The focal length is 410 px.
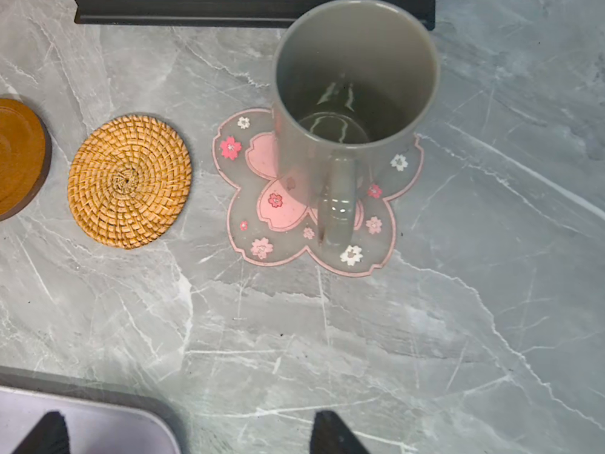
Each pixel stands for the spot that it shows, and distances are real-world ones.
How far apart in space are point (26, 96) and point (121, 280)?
7.56 inches

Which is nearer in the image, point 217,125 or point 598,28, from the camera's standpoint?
point 217,125

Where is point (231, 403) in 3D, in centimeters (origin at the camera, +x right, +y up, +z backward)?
(-5.1, -11.4, -28.8)

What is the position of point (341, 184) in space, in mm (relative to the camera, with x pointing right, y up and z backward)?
(17, 20, -214)

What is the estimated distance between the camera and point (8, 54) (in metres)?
0.33

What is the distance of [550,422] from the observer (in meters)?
0.30

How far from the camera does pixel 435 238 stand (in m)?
0.32

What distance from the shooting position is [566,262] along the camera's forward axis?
32.5 centimetres

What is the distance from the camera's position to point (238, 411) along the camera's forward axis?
28.7 cm

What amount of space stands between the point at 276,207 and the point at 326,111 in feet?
0.24

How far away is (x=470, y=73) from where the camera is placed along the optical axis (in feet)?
1.15

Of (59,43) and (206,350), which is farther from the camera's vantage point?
(59,43)

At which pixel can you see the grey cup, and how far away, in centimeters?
(354, 99), 29.1 centimeters

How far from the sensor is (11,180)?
29.6 cm

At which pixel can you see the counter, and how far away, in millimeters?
[564,288], 321 millimeters

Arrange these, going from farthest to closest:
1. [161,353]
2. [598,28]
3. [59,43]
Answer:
1. [598,28]
2. [59,43]
3. [161,353]

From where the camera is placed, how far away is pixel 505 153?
1.110ft

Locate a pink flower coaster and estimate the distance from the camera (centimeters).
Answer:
(255, 218), 31.3 centimeters

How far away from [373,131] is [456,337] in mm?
138

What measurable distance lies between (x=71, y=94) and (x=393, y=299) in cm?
30.8
